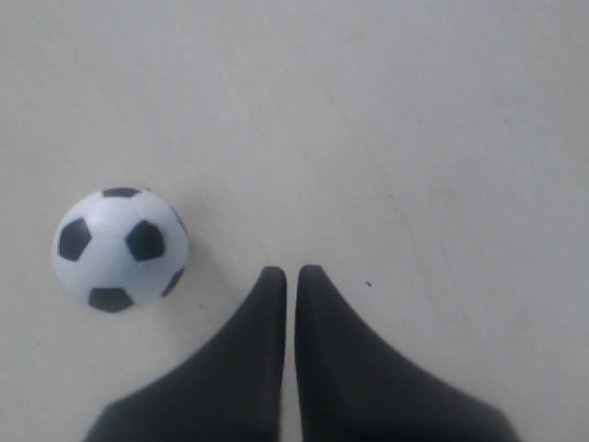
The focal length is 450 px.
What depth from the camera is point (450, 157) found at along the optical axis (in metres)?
0.12

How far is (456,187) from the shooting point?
4.81 inches

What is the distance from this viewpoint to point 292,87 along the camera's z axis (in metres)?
0.12

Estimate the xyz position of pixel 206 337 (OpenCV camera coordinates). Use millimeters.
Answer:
(-29, 46, 152)

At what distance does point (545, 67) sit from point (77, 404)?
0.619 feet

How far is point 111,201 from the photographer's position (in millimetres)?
117

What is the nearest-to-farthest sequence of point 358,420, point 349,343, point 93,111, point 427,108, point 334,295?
point 358,420, point 349,343, point 334,295, point 427,108, point 93,111

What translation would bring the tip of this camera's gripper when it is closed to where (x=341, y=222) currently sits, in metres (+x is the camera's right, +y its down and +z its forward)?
(0.013, -0.026, 0.012)

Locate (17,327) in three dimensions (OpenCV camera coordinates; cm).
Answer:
(-10.2, 4.7, 16.9)

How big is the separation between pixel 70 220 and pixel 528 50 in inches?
4.77

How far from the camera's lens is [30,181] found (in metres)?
0.15

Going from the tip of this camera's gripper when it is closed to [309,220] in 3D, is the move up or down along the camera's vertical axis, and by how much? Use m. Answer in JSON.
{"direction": "up", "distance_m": 0.026}

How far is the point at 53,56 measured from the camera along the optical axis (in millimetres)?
139

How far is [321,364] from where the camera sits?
71 millimetres

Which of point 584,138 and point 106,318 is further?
point 106,318

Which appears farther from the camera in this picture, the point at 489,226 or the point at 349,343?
the point at 489,226

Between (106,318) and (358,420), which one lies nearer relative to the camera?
(358,420)

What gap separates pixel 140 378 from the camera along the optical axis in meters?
0.16

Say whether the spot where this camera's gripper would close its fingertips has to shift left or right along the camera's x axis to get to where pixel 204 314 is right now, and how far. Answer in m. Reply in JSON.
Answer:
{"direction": "left", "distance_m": 0.031}

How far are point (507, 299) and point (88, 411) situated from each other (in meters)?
0.15

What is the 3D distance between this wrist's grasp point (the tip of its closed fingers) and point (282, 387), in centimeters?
4.2

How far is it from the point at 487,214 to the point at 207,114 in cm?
8.3

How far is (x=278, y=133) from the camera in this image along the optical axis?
0.424 ft

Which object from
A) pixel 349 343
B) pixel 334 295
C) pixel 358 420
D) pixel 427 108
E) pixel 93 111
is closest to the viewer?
pixel 358 420

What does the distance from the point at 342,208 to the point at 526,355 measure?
6.6 cm

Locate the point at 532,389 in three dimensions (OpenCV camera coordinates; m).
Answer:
(0.069, 0.054, 0.131)

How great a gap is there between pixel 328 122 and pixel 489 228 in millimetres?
52
